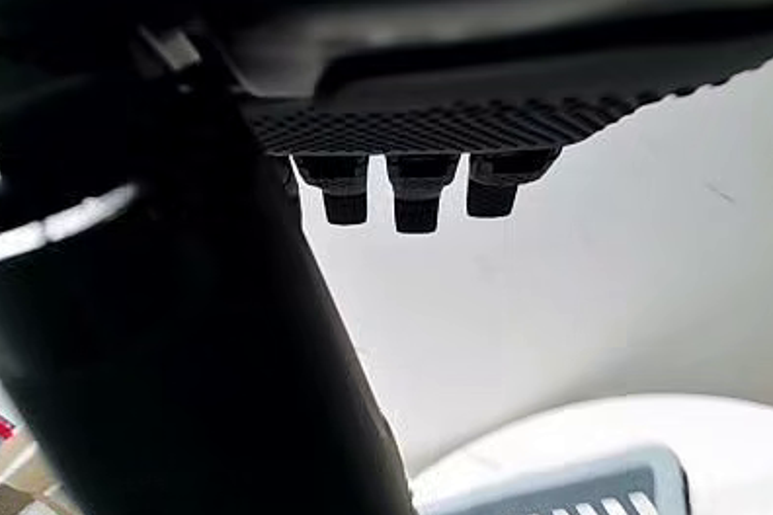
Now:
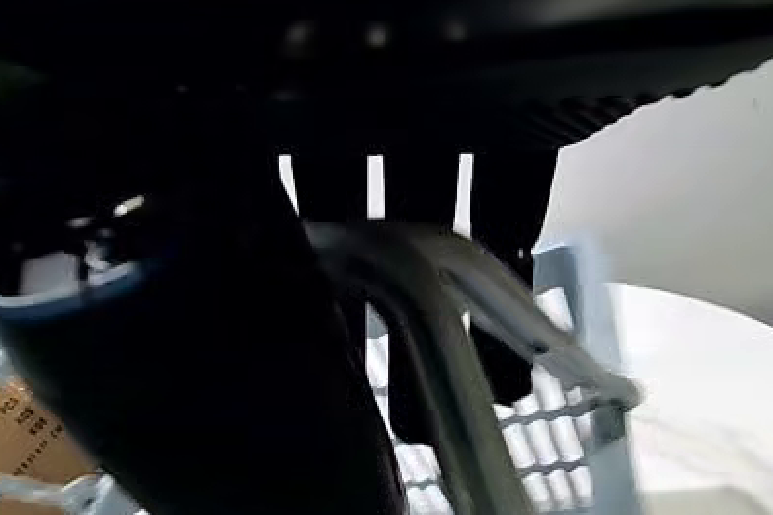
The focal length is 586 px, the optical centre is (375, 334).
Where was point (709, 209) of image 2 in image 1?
[743, 313]
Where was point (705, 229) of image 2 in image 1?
[745, 330]
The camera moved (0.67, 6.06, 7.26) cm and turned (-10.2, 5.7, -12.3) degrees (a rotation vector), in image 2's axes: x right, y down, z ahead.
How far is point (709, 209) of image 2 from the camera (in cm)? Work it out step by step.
In image 1: (743, 313)
Lens distortion: small
Corrected for the turn = (743, 313) rotated by (10.2, -5.7, 12.3) degrees = (677, 282)
Parallax in y = 282 - 209 = 73 px
Pixels from centre = 282 - 334 = -52 px
Depth = (focal length * move down - pixels from centre * move ahead) / parallax = (586 * 6.06 - (-52) * 7.26) / 73 = (3551.16 - (-377.52)) / 73 = 3928.68 / 73 = 53.8 cm
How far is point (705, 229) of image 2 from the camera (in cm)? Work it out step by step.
In image 1: (745, 330)
Lens distortion: small
Corrected for the turn = (745, 330) rotated by (10.2, -5.7, 12.3) degrees = (674, 298)
Parallax in y = 298 - 229 = 69 px
Pixels from centre = 298 - 334 = -36 px
Depth = (focal length * move down - pixels from centre * move ahead) / parallax = (586 * 6.06 - (-36) * 7.26) / 69 = (3551.16 - (-261.36)) / 69 = 3812.52 / 69 = 55.3 cm
